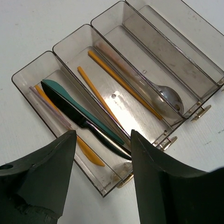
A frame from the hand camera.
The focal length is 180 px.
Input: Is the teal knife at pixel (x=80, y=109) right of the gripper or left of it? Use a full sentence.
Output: Relative to the gripper, the teal knife at pixel (x=80, y=109) is on the left.
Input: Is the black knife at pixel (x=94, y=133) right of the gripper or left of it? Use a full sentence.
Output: Relative to the gripper, the black knife at pixel (x=94, y=133) is on the left.
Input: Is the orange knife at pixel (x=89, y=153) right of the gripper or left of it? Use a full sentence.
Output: Relative to the gripper, the orange knife at pixel (x=89, y=153) is on the left.
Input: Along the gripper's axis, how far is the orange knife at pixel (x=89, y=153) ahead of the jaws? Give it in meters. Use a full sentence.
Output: Measured along the approach axis, the fingertips are short of the orange knife at pixel (x=89, y=153) by 0.06 m.
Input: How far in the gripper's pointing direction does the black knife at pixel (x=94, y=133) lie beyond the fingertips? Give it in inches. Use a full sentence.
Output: The axial distance from the jaws to the black knife at pixel (x=94, y=133) is 4 in.
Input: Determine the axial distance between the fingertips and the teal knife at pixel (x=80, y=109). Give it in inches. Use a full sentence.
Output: The remaining forward travel before the fingers are even with the teal knife at pixel (x=80, y=109) is 5 in.
